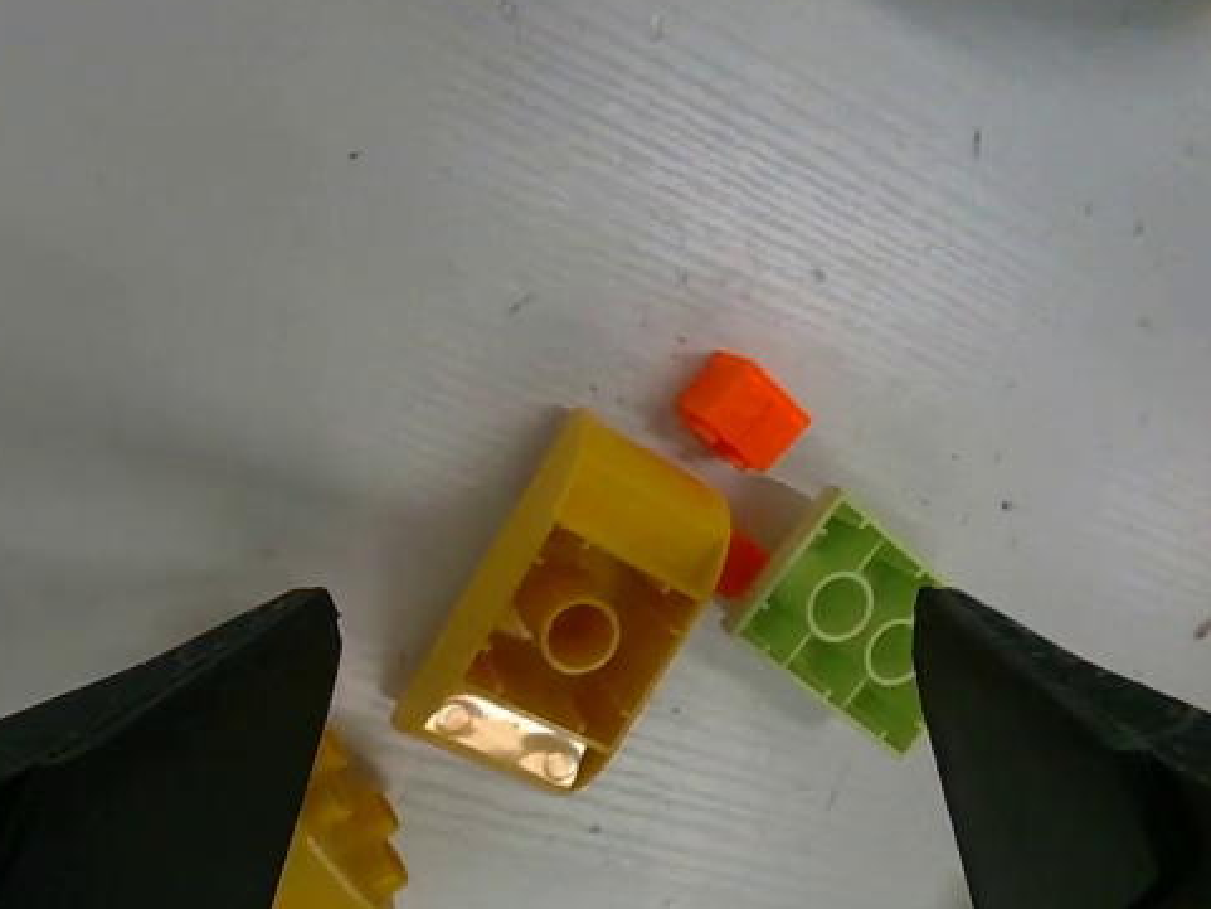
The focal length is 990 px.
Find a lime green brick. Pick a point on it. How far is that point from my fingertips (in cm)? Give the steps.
Where the fingertips would meet: pixel (617, 610), depth ~ 14.9 cm
Lime green brick: pixel (832, 603), depth ~ 17.7 cm
Forward = object depth - fingertip depth = 17.7 - 14.9 = 2.8 cm
Right of the fingertips ~ 3.7 cm
Down from the fingertips ~ 0.2 cm
Straight-line distance = sqrt(forward**2 + right**2 + down**2) = sqrt(2.8**2 + 3.7**2 + 0.2**2) = 4.6 cm
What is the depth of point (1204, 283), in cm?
21.0
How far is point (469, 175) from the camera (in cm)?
15.7
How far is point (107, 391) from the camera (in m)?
0.148
